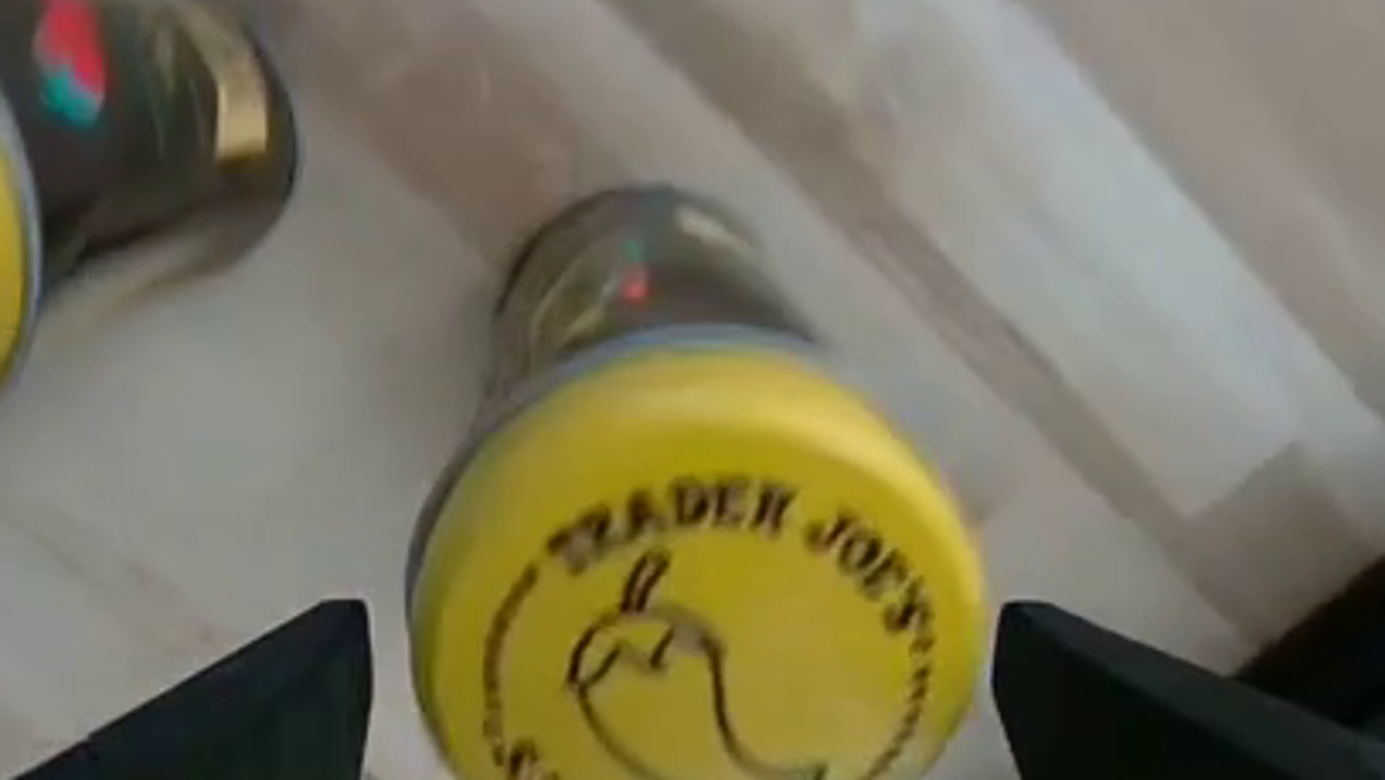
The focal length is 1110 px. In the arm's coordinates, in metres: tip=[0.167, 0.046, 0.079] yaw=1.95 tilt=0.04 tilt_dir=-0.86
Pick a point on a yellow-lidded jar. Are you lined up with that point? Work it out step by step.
Yellow-lidded jar: pixel (695, 607)
Going straight down, the gripper lands at: (690, 647)
Offset right in the image ≈ 0.000 m
Offset up in the image ≈ 0.013 m
Image right, in the arm's axes = (cos(yaw), sin(yaw)) = (cos(1.95), sin(1.95)) = (-0.370, 0.929)
Image up, in the arm's axes = (-sin(yaw), cos(yaw)) = (-0.929, -0.370)
Move = offset right * image right + offset up * image up = 0.000 * (-0.370, 0.929) + 0.013 * (-0.929, -0.370) = (-0.012, -0.005) m
Target = tip + move = (0.167, 0.046) + (-0.012, -0.005) = (0.155, 0.041) m
Distance to move = sqrt((-0.012)^2 + (-0.005)^2) = 0.013 m
Lined up (within 0.02 m)? 0.013 < 0.02, so yes
